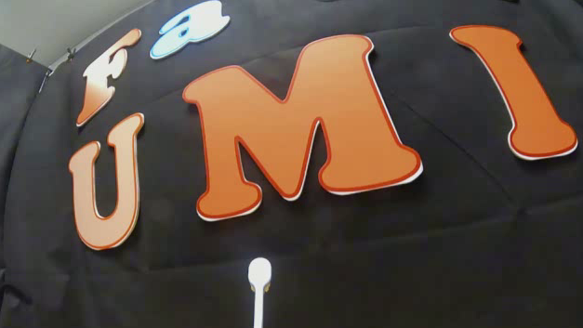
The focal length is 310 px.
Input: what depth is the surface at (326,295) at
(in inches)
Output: About 14.3in
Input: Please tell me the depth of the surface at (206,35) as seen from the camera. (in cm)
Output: About 53.9cm
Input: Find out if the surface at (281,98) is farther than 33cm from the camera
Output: Yes
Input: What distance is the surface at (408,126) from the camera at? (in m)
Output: About 0.389m
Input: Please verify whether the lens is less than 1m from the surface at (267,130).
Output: Yes
